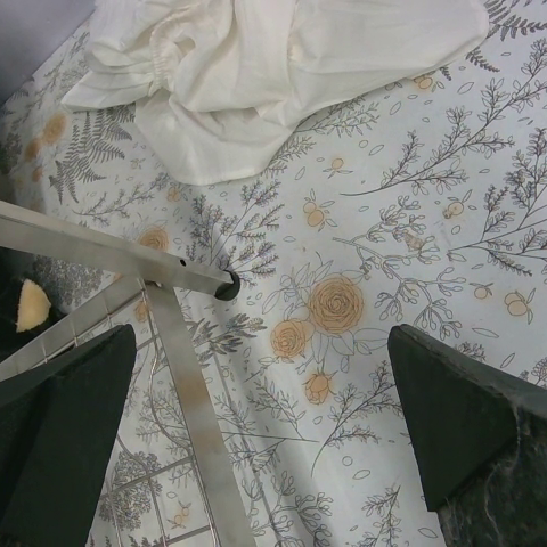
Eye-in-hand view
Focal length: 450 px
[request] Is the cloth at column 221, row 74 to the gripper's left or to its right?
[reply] Left, that's it.
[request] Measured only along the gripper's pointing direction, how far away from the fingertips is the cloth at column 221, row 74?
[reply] About 25.8 centimeters.
